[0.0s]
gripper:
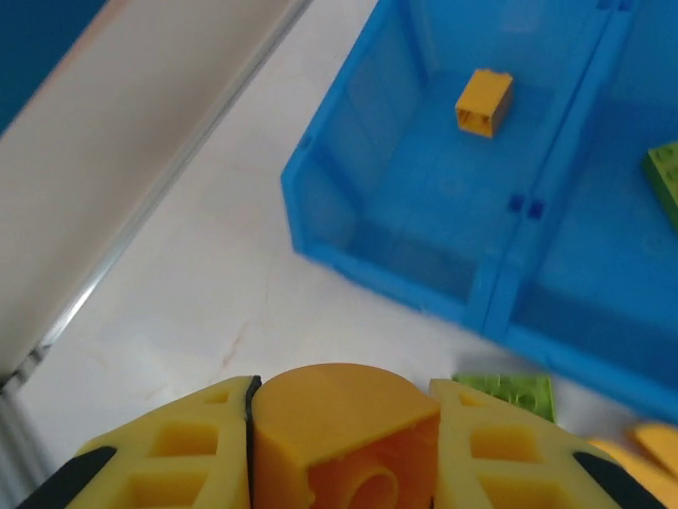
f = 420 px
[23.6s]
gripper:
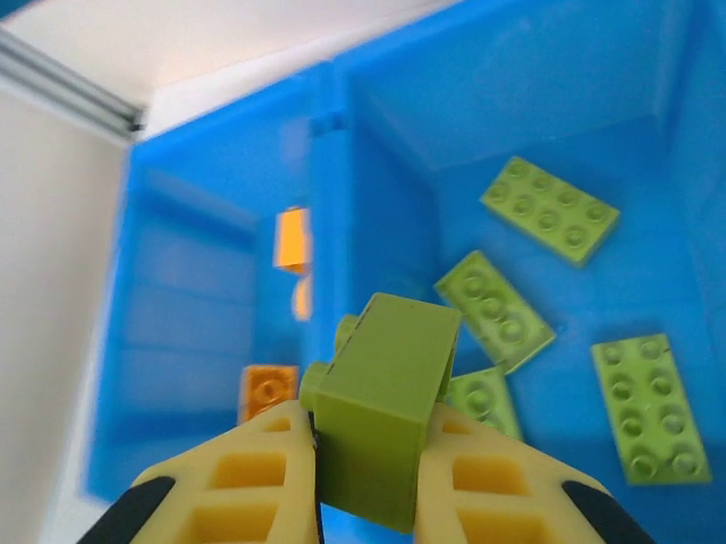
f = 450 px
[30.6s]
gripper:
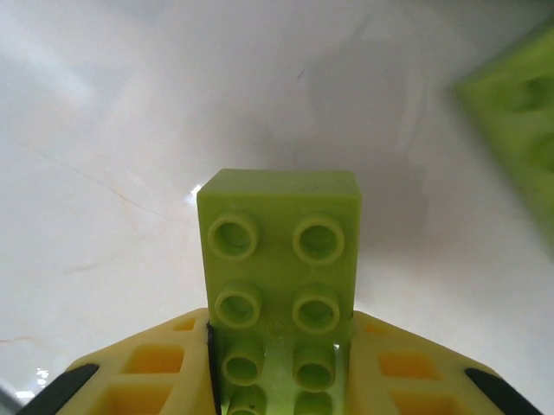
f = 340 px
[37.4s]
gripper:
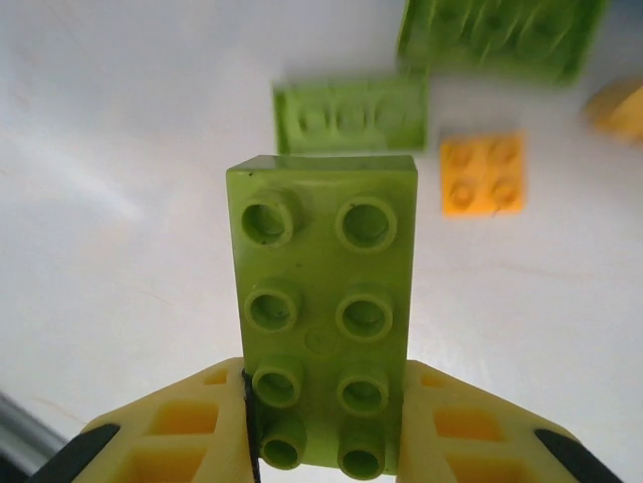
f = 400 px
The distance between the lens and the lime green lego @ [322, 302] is 7.0 cm.
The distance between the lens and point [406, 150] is 16.0 cm.
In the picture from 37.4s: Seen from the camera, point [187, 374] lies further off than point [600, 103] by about 7.9 cm.
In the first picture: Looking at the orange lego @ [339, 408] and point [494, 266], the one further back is point [494, 266].
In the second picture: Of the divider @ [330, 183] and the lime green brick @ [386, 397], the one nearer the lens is the lime green brick.
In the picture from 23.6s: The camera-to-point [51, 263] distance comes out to 49.3 cm.
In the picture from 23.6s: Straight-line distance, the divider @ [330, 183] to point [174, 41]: 32.0 cm.
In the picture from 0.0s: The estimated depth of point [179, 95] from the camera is 52.9 cm.
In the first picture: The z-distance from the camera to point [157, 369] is 40.6 cm.
